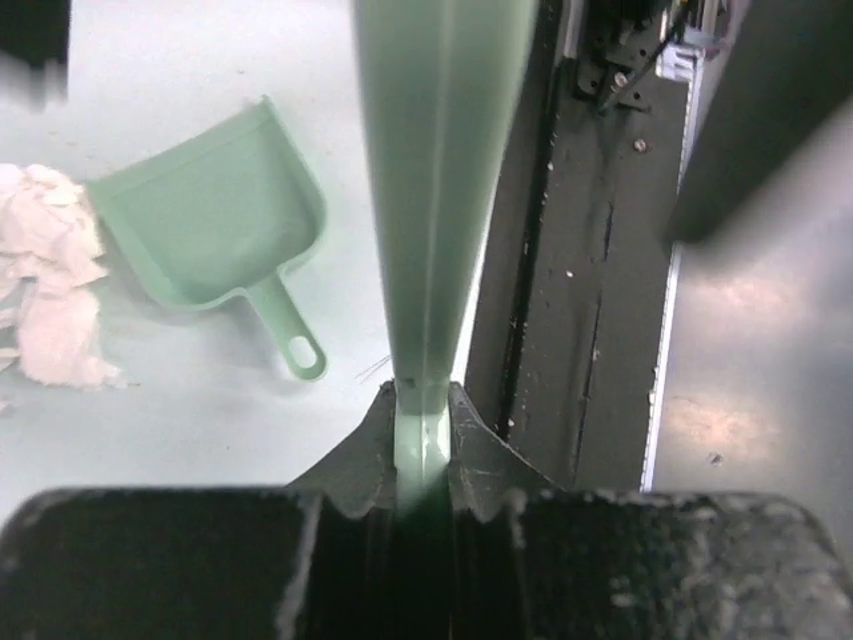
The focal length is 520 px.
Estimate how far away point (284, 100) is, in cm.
39.9
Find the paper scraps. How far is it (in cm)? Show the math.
Position in the image: (47, 280)
Endpoints: (36, 166), (67, 386)
Size in the image = √((67 - 36)² + (386 - 166)²) = 222 px
Actual size ≈ 15.7 cm
Distance = focal length · actual size / size in the image = 520 · 15.7 / 222 = 36.8 cm
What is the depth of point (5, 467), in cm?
34.7
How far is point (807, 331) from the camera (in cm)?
46.3
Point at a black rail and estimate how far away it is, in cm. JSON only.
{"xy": [560, 267], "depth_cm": 42.7}
